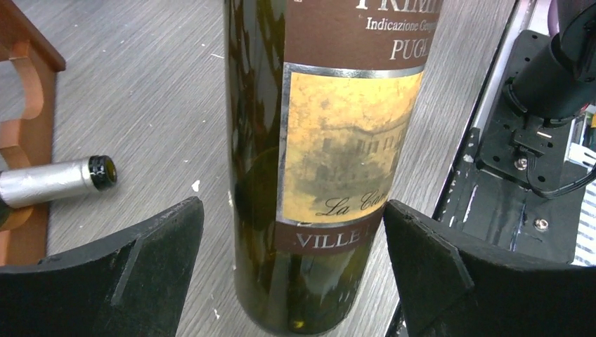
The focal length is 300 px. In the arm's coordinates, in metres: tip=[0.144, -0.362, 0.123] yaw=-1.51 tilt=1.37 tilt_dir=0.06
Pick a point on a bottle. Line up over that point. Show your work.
Bottle: pixel (330, 140)
Spot straight below the gripper: (292, 206)
Error right in the image ≈ 0.012 m
Error up in the image ≈ -0.002 m
Image right, in the arm's axes = (cos(yaw), sin(yaw)) = (cos(-1.51), sin(-1.51)) = (0.061, -0.998)
Image up, in the arm's axes = (-sin(yaw), cos(yaw)) = (0.998, 0.061)
Move = error right × image right + error up × image up = 0.012 × (0.061, -0.998) + (-0.002) × (0.998, 0.061) = (-0.001, -0.012) m
Goal = tip + move = (0.144, -0.362) + (-0.001, -0.012) = (0.143, -0.374) m
Length of the move = √((-0.001)² + (-0.012)²) = 0.012 m
Already lined up (within 0.02 m)? 0.012 < 0.02, so yes
